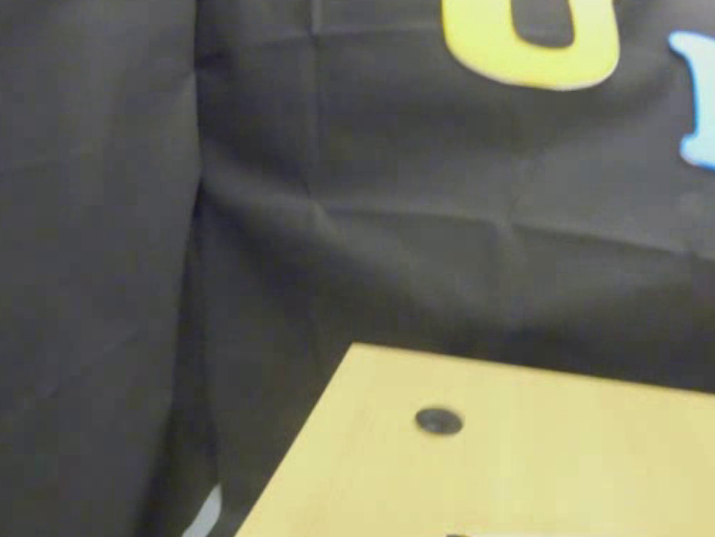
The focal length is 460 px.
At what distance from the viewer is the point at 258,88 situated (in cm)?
91.3

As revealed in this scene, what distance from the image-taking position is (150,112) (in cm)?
82.7

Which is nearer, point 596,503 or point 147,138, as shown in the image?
point 596,503

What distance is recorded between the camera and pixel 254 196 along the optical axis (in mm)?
977

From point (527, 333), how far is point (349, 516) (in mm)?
600

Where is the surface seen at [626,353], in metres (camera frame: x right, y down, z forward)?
(0.548, 0.164, 0.790)

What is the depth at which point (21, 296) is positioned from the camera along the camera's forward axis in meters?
0.558

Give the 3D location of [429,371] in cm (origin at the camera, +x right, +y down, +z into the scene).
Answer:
(11.1, 17.4, 66.2)

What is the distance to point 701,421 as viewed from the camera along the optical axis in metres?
0.532

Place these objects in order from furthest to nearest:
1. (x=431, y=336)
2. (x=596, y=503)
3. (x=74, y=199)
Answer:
1. (x=431, y=336)
2. (x=74, y=199)
3. (x=596, y=503)

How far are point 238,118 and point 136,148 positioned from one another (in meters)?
0.245

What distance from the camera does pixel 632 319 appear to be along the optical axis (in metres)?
0.777

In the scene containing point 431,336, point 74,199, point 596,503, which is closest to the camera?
point 596,503

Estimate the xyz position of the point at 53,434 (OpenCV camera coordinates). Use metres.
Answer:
(-0.522, 0.292, 0.595)

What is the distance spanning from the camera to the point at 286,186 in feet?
3.117

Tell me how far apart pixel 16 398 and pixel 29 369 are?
2.32 inches

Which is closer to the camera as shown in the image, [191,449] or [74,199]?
[74,199]

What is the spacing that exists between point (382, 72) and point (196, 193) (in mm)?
524

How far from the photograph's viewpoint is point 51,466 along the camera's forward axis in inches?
22.71

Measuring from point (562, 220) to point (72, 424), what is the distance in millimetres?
994

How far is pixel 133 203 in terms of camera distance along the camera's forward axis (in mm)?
817

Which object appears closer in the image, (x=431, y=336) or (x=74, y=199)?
(x=74, y=199)

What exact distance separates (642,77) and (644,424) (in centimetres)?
71.6
